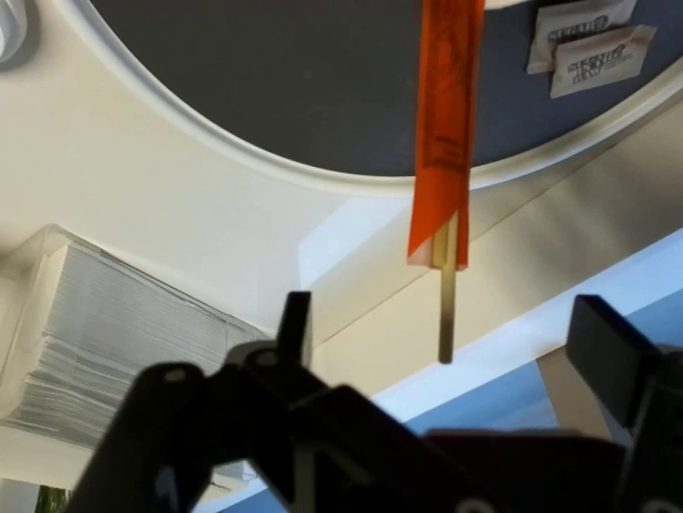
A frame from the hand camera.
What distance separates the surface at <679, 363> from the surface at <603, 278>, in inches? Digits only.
14.0
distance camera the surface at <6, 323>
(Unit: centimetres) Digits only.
44.1
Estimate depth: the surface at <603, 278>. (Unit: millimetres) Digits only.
441
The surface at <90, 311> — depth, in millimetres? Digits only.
467
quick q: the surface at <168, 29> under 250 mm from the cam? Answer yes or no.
no
